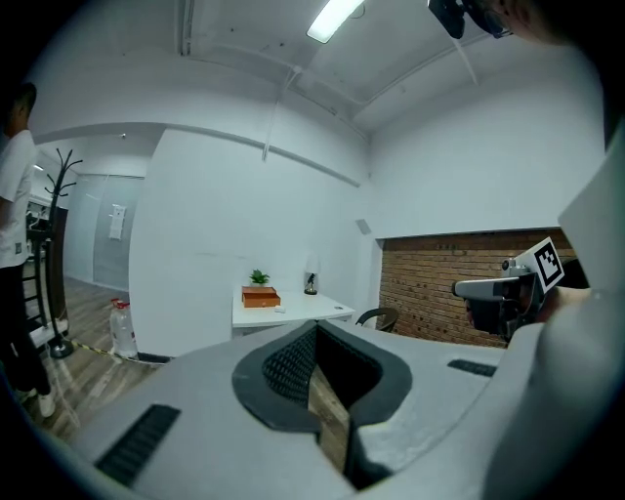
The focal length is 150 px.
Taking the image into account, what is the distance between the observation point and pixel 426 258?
4.484ft

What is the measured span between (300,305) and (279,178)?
3.908ft

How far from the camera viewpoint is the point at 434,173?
118.4 centimetres

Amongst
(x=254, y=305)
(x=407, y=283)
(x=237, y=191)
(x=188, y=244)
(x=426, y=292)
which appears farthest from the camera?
(x=407, y=283)

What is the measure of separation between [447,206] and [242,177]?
1936 mm

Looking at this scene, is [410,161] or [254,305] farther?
[410,161]

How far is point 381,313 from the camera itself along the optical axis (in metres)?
1.46

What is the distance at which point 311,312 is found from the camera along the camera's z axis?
913 millimetres

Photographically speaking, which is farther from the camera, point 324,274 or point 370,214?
point 370,214

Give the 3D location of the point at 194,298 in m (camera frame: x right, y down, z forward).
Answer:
(-0.977, 0.410, 0.991)

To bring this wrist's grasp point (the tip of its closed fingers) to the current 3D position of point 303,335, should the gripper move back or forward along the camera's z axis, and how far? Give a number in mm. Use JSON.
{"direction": "back", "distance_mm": 19}

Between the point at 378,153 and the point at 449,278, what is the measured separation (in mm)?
1859

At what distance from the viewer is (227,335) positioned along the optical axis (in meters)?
1.09

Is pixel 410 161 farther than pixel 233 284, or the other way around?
pixel 410 161

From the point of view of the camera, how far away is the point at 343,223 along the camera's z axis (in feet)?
5.77

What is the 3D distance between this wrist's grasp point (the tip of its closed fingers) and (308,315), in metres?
0.83

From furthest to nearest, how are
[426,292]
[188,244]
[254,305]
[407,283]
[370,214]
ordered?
[370,214]
[407,283]
[426,292]
[188,244]
[254,305]

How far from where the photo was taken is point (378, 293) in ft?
6.03

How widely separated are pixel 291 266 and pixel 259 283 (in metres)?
0.38

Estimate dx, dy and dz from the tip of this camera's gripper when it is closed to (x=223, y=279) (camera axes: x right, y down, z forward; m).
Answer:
(-0.767, 0.209, 1.006)

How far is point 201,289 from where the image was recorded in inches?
40.29

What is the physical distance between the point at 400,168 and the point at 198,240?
2267 millimetres

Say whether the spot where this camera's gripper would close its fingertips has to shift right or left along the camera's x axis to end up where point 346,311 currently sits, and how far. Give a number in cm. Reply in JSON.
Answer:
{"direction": "right", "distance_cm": 22.7}

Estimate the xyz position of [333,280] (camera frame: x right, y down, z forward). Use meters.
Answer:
(0.232, 0.372, 1.674)

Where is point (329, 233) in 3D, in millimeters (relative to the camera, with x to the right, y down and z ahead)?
(183, -168, 1654)

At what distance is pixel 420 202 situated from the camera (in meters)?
1.33

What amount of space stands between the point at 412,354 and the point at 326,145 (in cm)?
203.0
